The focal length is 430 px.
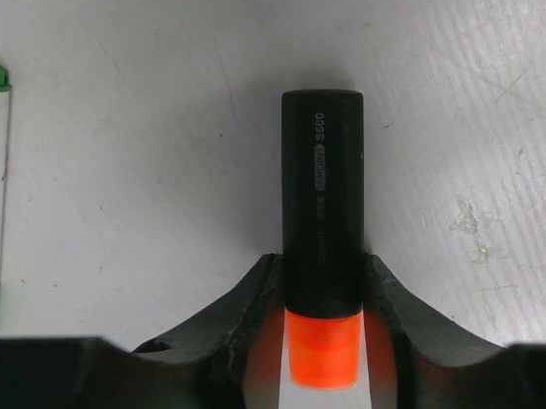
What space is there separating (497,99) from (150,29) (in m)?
0.102

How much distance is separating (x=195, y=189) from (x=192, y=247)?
0.022m

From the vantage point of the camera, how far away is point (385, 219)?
135 mm

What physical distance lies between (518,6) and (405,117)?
40mm

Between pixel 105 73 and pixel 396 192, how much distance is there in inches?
3.85

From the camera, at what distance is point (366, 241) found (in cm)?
13.9

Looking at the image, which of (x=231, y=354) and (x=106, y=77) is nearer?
(x=231, y=354)

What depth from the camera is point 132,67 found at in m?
0.137

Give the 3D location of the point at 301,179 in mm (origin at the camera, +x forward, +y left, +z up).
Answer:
(122, -8, 7)

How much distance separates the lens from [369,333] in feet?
0.359

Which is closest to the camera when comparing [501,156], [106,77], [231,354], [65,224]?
[231,354]

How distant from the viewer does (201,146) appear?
14.1 centimetres

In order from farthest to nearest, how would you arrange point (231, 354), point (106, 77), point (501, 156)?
point (106, 77)
point (501, 156)
point (231, 354)

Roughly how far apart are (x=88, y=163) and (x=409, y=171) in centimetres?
10.8

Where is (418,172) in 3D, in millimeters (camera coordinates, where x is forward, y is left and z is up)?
(126, -44, 10)

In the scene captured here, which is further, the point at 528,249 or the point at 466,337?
the point at 528,249

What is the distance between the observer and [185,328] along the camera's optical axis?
8.5 centimetres

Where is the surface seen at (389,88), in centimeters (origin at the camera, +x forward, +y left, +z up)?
(12.0, -3.3, 3.3)

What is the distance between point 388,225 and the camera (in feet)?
0.443

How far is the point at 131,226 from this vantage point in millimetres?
160

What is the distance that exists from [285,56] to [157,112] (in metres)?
0.045

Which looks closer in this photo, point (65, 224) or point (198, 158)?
point (198, 158)

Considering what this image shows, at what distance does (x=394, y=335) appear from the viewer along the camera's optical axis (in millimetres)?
76
